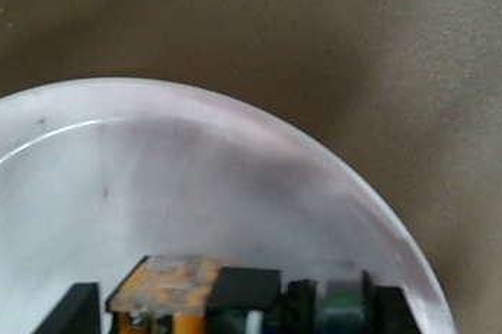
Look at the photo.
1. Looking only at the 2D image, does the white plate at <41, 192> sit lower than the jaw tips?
no
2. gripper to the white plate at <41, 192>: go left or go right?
left
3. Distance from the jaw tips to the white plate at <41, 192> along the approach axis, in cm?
around 1.4 centimetres
